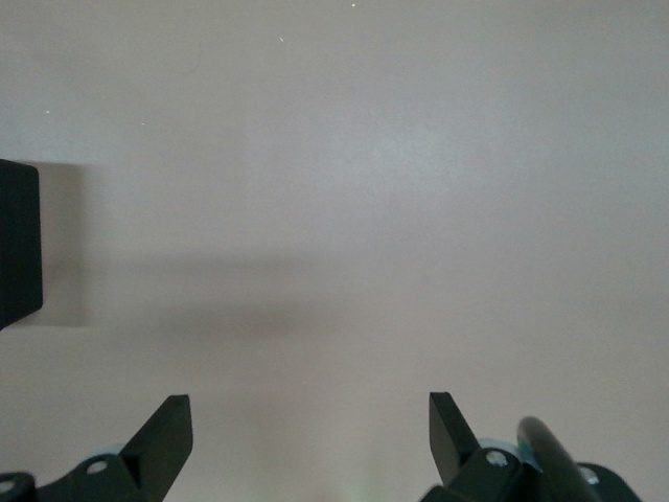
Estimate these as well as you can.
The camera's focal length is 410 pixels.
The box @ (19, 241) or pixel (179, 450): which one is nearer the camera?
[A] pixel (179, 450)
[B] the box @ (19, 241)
A

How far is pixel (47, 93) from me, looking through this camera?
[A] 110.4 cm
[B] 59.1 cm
B

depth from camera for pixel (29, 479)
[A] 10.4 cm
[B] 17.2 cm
A

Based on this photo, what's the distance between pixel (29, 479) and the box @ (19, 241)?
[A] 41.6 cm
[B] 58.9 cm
B

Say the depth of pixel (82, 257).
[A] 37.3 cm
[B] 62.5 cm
B

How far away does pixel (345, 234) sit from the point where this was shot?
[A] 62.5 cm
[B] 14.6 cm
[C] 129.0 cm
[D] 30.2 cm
A

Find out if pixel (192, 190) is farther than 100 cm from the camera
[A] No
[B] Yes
A

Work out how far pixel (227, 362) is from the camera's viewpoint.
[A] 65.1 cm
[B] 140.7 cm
A

